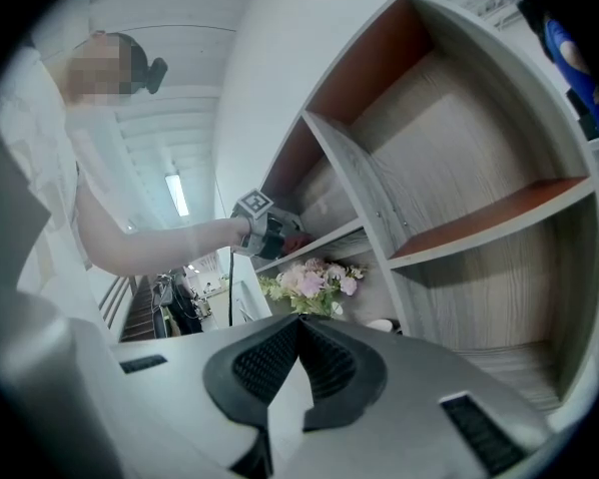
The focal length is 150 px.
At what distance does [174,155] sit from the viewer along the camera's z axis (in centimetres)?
156.6

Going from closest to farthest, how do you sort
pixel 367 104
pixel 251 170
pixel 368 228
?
pixel 368 228, pixel 367 104, pixel 251 170

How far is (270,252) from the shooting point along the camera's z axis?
1.265 feet

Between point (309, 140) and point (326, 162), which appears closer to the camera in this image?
point (309, 140)

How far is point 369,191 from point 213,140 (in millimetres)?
2118

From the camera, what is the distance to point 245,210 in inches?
12.85

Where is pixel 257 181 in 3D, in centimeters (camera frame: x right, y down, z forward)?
(-22.3, -30.9, 76.2)

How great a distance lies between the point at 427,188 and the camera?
0.207m

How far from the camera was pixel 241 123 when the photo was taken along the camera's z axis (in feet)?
2.499

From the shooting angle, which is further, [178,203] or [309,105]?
[178,203]

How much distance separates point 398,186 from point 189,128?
2251mm

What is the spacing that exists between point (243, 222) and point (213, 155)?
195.5 cm

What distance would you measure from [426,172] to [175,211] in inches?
147.98

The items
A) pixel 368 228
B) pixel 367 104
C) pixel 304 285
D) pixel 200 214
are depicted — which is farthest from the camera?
pixel 200 214

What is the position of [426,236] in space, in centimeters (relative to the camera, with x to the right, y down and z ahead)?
(19.0, -0.3, 18.7)

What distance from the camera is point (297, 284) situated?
0.421m

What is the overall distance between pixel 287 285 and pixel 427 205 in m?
0.386

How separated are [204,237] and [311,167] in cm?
33.0

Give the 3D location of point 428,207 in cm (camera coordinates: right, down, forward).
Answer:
(22.5, -5.5, 21.4)

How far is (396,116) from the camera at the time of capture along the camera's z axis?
0.666 ft

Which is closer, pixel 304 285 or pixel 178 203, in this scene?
pixel 304 285

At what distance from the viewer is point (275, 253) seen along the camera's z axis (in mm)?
394

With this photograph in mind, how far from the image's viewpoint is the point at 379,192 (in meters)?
0.230
